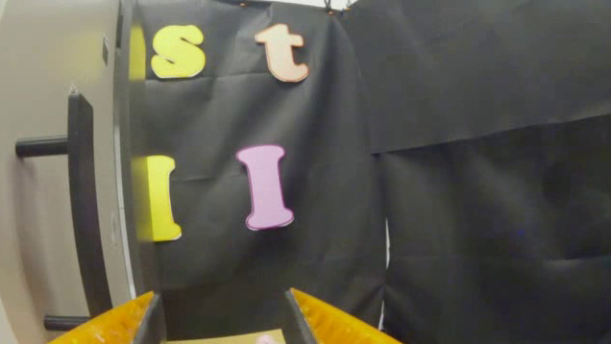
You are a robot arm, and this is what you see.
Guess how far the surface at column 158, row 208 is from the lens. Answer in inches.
35.7 in
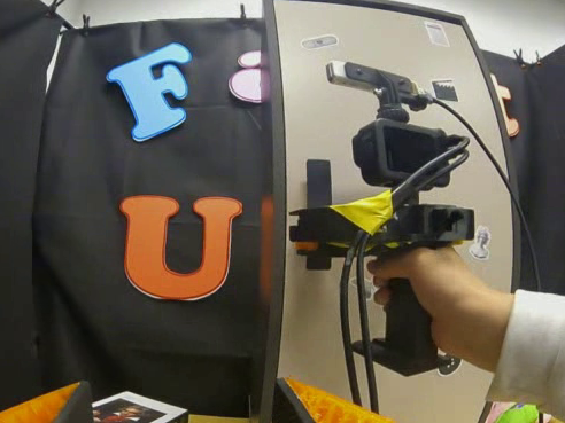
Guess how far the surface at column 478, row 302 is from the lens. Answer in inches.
8.8 in
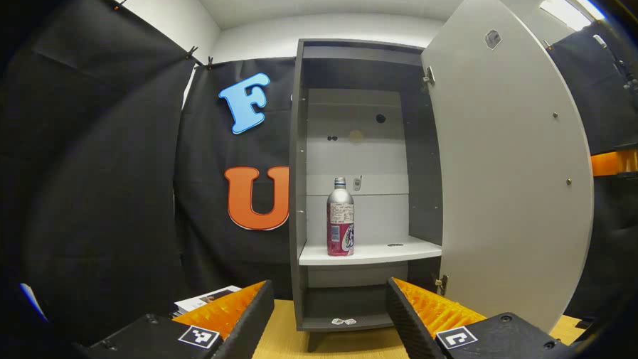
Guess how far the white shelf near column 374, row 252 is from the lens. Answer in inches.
19.6 in
